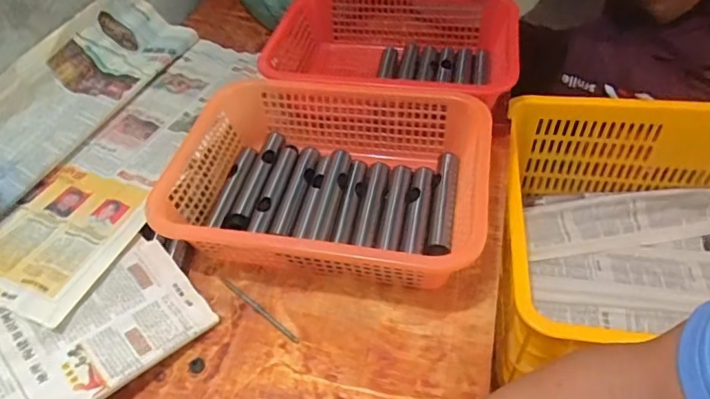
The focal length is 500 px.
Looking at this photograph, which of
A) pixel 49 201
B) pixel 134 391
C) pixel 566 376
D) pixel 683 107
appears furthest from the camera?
pixel 683 107

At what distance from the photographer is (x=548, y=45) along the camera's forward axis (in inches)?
42.59

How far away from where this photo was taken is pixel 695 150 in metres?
0.804

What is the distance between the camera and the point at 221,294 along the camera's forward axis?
53.1 centimetres

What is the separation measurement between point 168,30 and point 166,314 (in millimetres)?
519

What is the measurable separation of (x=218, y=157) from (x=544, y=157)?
22.12 inches

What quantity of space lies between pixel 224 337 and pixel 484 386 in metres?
0.255

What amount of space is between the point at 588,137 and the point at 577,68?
239mm

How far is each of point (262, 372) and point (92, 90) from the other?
1.541ft

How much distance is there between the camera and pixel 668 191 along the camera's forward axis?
33.64 inches

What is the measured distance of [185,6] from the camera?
94.2cm

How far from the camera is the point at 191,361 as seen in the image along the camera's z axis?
0.483 meters

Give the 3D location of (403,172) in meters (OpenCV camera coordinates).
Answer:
(0.058, -0.033, 0.591)

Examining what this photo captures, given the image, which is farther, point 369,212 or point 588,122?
point 588,122

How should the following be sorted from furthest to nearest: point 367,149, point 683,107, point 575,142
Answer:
1. point 575,142
2. point 683,107
3. point 367,149

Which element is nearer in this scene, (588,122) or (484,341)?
(484,341)

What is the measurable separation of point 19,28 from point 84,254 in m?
0.313

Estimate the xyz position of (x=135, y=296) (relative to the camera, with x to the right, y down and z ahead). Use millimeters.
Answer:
(-221, 98, 500)

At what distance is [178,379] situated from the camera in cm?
47.4

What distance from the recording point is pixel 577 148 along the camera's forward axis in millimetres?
841

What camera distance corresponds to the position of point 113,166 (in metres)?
0.605

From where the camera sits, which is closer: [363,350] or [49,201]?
[363,350]

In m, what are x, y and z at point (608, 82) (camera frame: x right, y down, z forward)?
(0.481, -0.222, 0.945)
